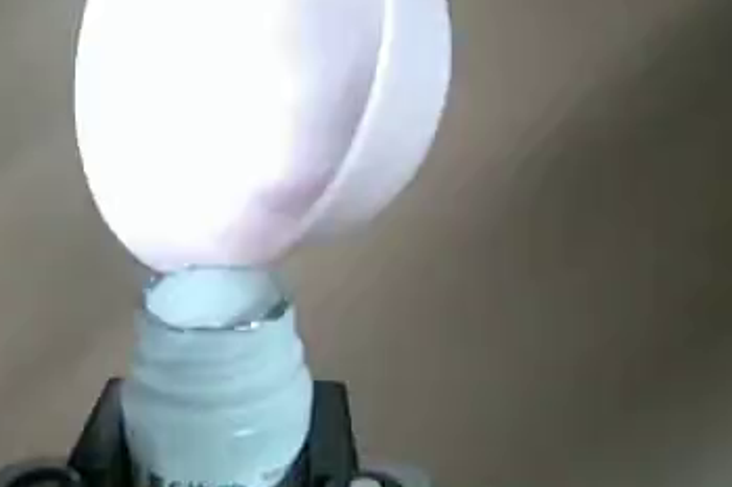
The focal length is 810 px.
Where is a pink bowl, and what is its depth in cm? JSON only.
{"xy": [264, 40], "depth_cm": 24.3}
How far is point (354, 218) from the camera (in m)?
0.20
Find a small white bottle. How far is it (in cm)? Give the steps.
Pixel: (218, 387)
Edges: (130, 450), (302, 450)
Size in the image = 302 - 130 = 172 px
Actual size: about 2.7 cm
Distance from the camera = focal length * actual size / size in the image = 810 * 2.7 / 172 = 12.7 cm
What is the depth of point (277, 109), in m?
0.24
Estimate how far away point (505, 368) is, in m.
0.41
